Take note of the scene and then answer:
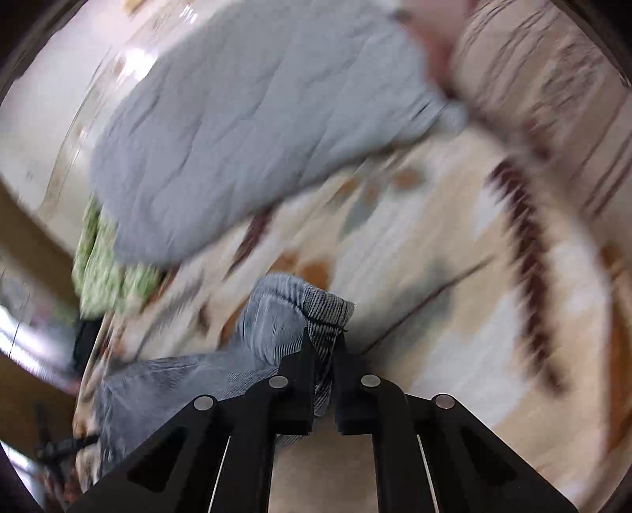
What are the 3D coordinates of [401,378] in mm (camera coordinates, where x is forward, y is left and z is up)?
(155, -58, -77)

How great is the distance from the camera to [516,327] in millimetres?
127

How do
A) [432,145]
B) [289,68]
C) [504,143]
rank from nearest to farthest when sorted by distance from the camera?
1. [504,143]
2. [289,68]
3. [432,145]

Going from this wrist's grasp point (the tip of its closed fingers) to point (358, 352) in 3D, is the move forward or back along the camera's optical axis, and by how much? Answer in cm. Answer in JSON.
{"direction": "forward", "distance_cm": 5.3}

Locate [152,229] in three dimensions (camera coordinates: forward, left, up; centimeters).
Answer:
(33.5, 28.3, 7.0)

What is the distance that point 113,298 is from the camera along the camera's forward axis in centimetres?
38.5

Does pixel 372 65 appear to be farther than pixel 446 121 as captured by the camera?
No

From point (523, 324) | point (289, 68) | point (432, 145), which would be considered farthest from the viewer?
point (432, 145)

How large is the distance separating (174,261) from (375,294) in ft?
1.199

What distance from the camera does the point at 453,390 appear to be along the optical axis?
0.131 m

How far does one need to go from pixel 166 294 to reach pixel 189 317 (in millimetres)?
132

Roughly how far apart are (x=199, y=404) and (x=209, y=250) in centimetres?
35.9

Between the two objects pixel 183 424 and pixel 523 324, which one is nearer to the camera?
pixel 183 424

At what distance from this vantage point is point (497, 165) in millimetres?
201

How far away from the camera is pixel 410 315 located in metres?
0.178

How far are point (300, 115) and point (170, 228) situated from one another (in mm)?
265

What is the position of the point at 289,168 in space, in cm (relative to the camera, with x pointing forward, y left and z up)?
(29.7, 4.0, 13.4)

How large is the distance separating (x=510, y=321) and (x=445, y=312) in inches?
2.08

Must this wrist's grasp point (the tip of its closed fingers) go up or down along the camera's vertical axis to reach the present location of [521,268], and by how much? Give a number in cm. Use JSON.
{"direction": "up", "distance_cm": 3.8}

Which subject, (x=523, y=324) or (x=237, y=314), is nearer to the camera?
(x=523, y=324)

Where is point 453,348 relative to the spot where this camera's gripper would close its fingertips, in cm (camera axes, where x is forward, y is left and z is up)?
(1.8, -9.2, -1.9)

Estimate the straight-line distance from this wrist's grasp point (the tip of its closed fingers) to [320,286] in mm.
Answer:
108

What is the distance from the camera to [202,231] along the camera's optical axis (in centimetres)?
34.9

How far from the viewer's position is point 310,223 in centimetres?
28.8

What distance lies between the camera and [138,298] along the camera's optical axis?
394mm

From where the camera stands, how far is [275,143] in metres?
0.279

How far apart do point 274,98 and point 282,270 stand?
0.221 meters
